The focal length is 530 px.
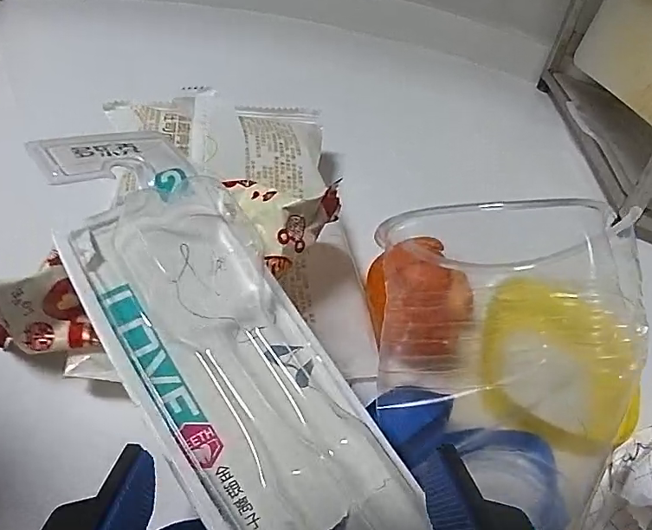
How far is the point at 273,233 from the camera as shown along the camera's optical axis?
15.2 centimetres

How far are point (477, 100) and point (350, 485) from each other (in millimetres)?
340

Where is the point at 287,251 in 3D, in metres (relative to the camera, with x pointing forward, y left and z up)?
(0.153, 0.011, 0.004)

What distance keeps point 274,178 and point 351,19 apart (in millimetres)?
309

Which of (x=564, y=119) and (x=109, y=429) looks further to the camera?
(x=564, y=119)

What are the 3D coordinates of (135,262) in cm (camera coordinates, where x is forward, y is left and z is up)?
(13.9, 5.2, 0.1)

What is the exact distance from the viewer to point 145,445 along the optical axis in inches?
5.82

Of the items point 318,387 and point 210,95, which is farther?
point 210,95

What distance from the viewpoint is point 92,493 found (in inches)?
5.23

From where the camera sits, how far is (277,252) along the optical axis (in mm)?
151

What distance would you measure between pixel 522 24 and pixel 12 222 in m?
0.433

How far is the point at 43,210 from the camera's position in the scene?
0.212 metres

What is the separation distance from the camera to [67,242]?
137mm

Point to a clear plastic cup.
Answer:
(539, 316)

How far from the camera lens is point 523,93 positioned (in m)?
0.429

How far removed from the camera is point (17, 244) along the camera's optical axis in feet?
0.640

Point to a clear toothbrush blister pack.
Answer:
(253,411)

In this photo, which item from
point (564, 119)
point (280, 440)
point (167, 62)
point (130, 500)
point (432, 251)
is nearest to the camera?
point (130, 500)
